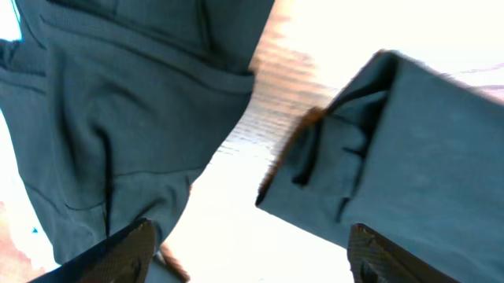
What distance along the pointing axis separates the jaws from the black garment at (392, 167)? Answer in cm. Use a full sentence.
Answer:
The forward offset of the black garment at (392, 167) from the gripper's fingertips along the tool axis is 8 centimetres.
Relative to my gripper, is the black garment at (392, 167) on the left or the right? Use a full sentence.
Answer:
Aligning the TCP with the black garment at (392, 167) requires a shift to the right.
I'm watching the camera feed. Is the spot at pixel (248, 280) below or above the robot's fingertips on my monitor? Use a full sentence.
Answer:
The spot at pixel (248, 280) appears below the robot's fingertips in the photo.
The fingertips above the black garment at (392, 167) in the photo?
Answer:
No.
